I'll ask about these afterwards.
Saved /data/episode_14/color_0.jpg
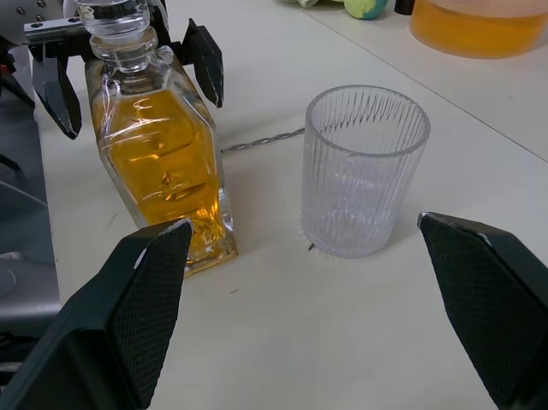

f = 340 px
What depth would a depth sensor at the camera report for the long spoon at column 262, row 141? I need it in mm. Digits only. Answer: 313
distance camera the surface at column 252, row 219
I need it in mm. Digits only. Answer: 253
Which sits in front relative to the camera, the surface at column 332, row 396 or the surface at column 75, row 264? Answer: surface at column 332, row 396
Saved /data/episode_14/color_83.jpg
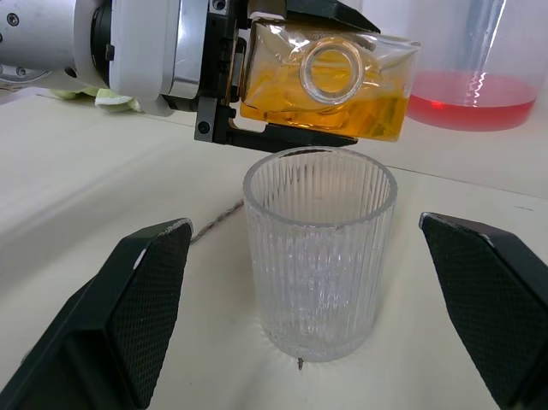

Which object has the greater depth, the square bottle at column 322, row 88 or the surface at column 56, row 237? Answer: surface at column 56, row 237
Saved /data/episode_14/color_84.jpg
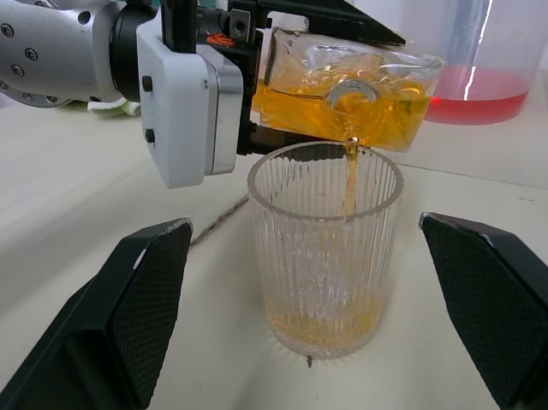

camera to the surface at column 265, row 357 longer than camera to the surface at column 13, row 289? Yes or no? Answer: no
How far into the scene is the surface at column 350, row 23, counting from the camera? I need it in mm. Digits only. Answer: 158
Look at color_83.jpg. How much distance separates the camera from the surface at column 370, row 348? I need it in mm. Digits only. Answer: 179
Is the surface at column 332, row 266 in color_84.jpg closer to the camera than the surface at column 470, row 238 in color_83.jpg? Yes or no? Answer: no
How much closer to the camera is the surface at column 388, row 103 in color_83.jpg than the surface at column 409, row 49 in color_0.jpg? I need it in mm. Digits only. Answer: 272
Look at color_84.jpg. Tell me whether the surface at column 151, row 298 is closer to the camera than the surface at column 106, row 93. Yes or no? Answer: yes
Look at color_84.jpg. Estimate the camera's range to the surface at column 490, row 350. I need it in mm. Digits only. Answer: 72
